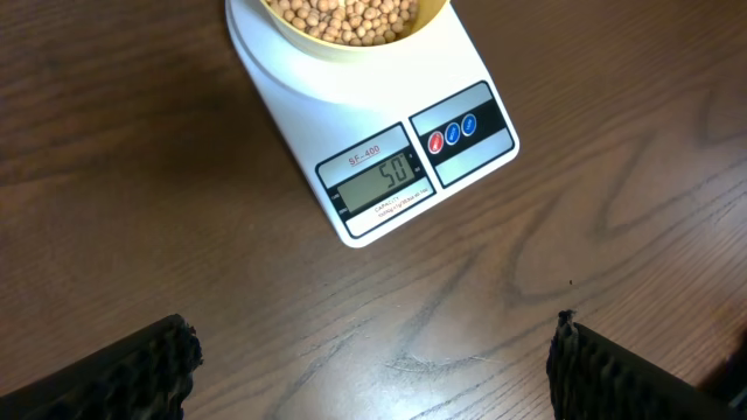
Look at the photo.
1. You're looking through the wrist camera. How would you move to aim straight at the bowl located at (325, 50)? Reply in plain English.
Depth aside, aligning with the bowl located at (325, 50) needs a move of 27 millimetres left and 60 millimetres up.
2. How far is the scale located at (395, 126) laterally from where the fingertips are? Reply in plain English.
To line the gripper up with the scale located at (395, 126), it needs to move 12 millimetres right.
3. How far off is the display located at (390, 174) from the hand's fingertips? Reply in plain English.
The display located at (390, 174) sits 170 millimetres from the gripper's fingertips.
4. Along the tool's pointing axis, how far past the tip is the bowl located at (325, 50)? Reply in plain English.
Moving straight along its axis, the tool tip reaches the level of the bowl located at (325, 50) after 146 millimetres.
5. find the forward offset of the scale located at (395, 126) from the fingertips along the gripper's axis
Reply in plain English.
In the pointing direction, the distance still to close between the jaws and the scale located at (395, 126) is 183 millimetres.
